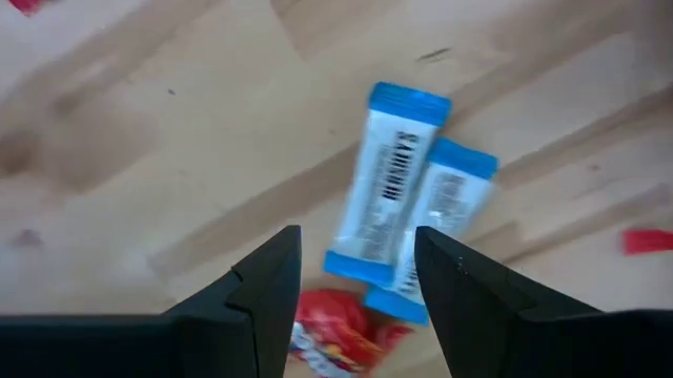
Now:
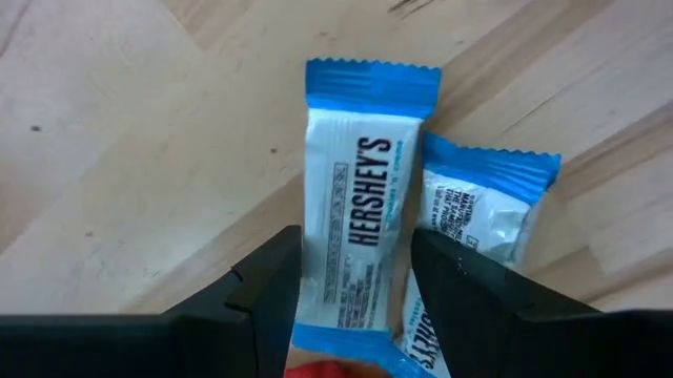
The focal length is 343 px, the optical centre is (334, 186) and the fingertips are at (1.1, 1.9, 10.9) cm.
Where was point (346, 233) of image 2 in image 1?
[381, 190]
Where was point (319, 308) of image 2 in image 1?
[350, 241]
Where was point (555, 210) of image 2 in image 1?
[500, 194]
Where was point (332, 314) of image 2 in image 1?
[358, 246]
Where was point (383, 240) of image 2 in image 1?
[404, 197]
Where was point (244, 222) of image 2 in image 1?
[308, 173]
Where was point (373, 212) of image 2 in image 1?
[399, 178]
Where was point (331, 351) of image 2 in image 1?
[349, 276]
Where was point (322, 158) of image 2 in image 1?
[376, 141]
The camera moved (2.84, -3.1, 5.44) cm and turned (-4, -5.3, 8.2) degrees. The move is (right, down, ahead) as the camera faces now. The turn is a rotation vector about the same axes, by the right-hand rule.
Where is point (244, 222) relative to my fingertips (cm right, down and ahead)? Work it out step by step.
In image 1: (308, 173)
Lens distortion: small
Corrected for the turn = (308, 173) rotated by (4, 5.3, -8.2) degrees = (336, 151)
Disparity in x = 336 - 244 = 92 px
Pixels from centre = 336 - 334 = 2 px
Depth = (focal length * move right - pixels from centre * move ahead) / disparity = (343 * 2.84 - 2 * 5.44) / 92 = (974.12 - 10.88) / 92 = 963.24 / 92 = 10.5 cm
Right of the camera = (x - centre x) * depth / focal length = (244 - 334) * 10.5 / 343 = -2.8 cm
Down from the camera = (y - centre y) * depth / focal length = (222 - 186) * 10.5 / 343 = 1.1 cm
From the fingertips = (right, down, depth) - fingertips = (-2.8, 1.1, 10.5) - (1.1, 1.9, 10.9) = (-3.9, -0.8, -0.4) cm
Between the fingers? maybe
